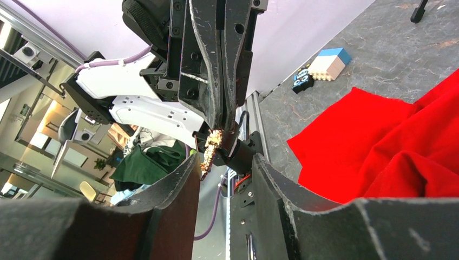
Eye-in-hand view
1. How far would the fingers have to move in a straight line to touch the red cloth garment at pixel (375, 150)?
227 mm
